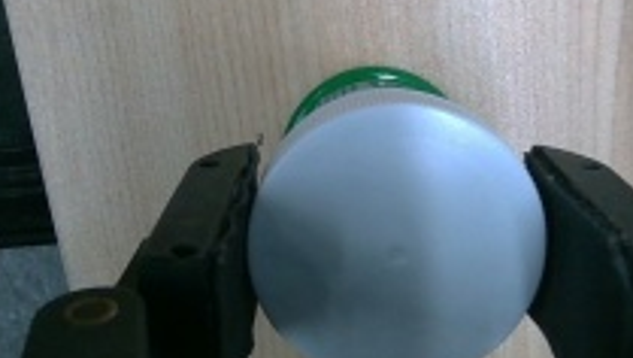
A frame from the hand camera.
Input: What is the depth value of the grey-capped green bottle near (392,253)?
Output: 3.2 in
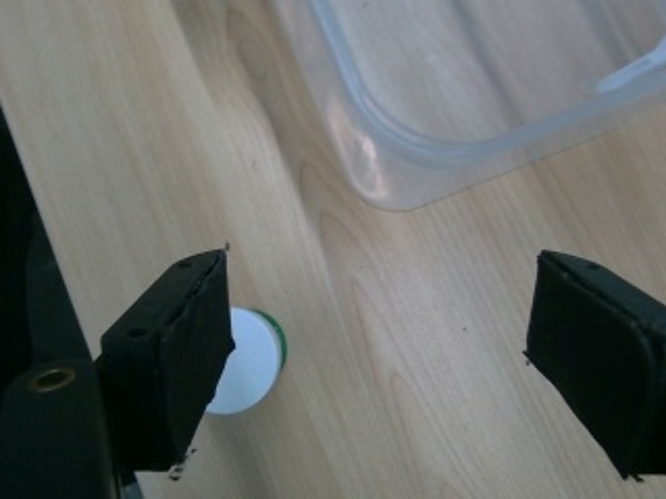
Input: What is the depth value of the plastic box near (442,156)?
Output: 5.6 in
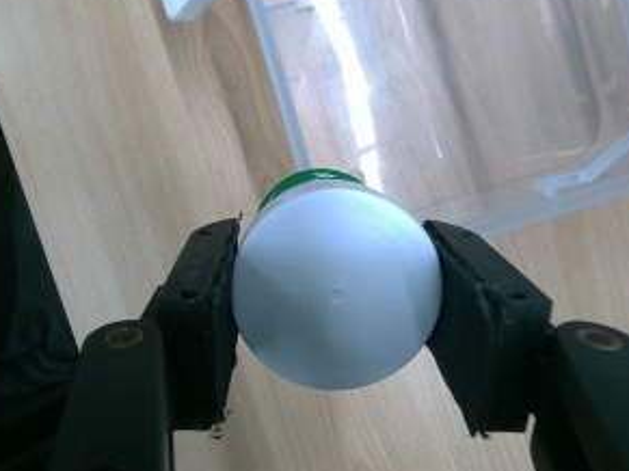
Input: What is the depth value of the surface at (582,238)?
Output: 11.0 in
